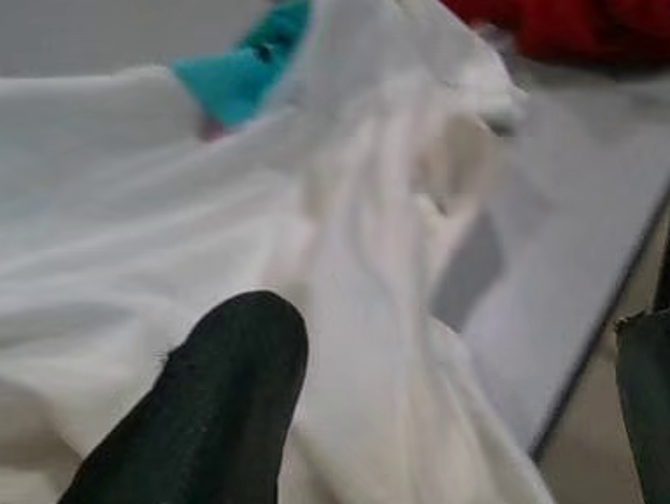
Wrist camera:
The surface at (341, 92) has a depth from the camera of 12.1 inches.
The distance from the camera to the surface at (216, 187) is 11.1 inches.
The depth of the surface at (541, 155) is 12.9 inches.
